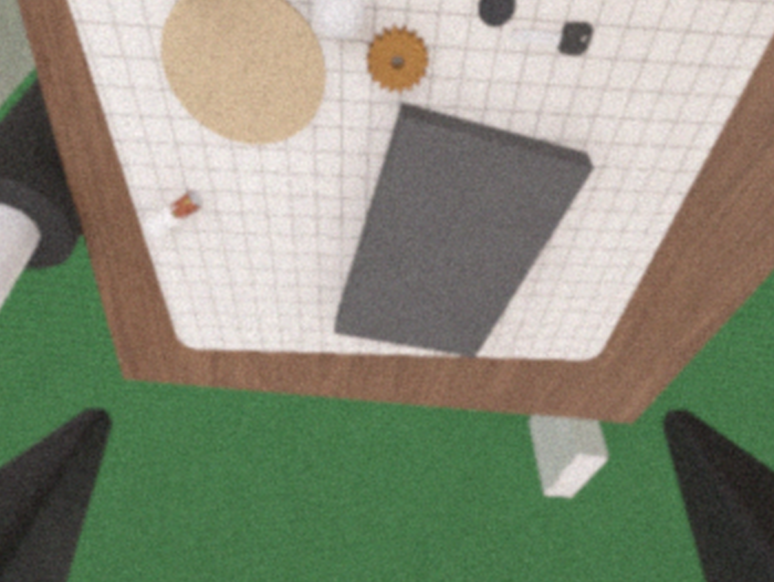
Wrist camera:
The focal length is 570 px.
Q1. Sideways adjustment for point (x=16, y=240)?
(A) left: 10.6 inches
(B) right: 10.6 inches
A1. (A) left: 10.6 inches

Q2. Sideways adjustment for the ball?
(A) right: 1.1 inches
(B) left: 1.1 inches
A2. (B) left: 1.1 inches

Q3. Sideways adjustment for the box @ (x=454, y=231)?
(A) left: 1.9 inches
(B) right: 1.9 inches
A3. (B) right: 1.9 inches

